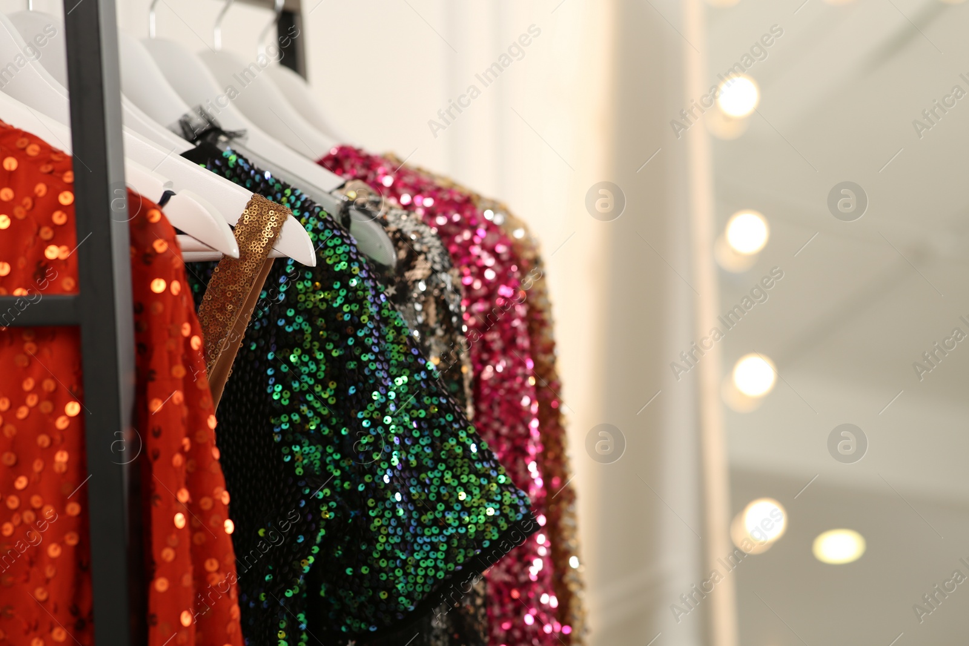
Seen from the camera, the white plastic hanger at pixel (145, 145) lies at a depth of 0.658 metres.
Seen from the camera, the gold sequin strap lies at a depth of 0.654 metres.
Seen from the camera, the point at (429, 550) lies at a depth of 0.660 metres.
Seen from the camera, the point at (145, 453) lies at a depth of 0.562 metres.
Seen from the camera, the point at (330, 373) lies at a depth of 0.667 metres.
